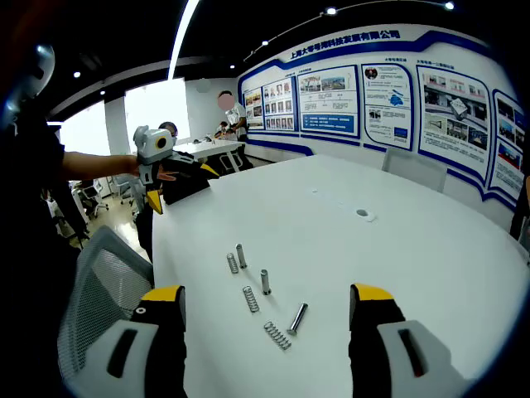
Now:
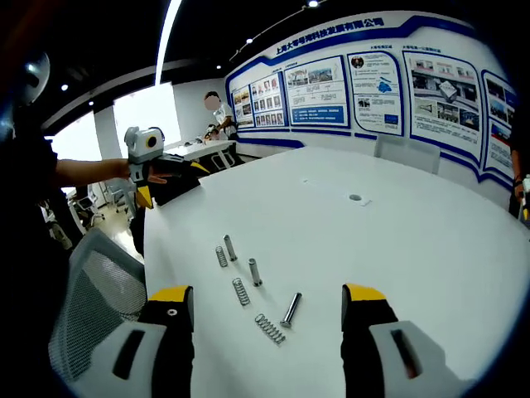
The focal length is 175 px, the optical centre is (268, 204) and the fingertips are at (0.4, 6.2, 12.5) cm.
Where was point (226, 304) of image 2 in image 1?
[236, 310]
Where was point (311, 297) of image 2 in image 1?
[317, 307]
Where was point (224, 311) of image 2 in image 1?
[234, 317]
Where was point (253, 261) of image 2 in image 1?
[265, 272]
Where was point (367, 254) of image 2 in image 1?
[370, 269]
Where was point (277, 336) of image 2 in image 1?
[284, 342]
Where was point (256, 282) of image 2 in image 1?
[265, 291]
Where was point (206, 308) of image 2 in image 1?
[216, 313]
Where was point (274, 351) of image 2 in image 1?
[280, 357]
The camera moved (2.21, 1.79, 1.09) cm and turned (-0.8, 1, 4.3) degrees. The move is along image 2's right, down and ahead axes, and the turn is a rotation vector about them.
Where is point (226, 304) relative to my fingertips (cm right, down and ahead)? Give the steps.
Same point in image 1: (236, 310)
Lens distortion: too large to triangulate
Depth ~ 24.4 cm
Right of the camera ~ -6.7 cm
Down from the camera ~ 16.1 cm
Offset = (right, down, depth) - fingertips = (-6.7, 16.1, 24.4) - (0.4, 6.2, 12.5) = (-7.1, 9.9, 11.9) cm
If I closed now, would that point be between the fingertips? no
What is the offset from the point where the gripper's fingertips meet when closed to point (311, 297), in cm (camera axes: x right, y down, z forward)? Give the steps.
Same point in image 1: (317, 307)
Lens distortion: too large to triangulate
Depth ~ 24.1 cm
Right of the camera ~ 6.8 cm
Down from the camera ~ 14.4 cm
Offset = (right, down, depth) - fingertips = (6.8, 14.4, 24.1) - (0.4, 6.2, 12.5) = (6.4, 8.2, 11.6) cm
If I closed now, would that point be between the fingertips? no
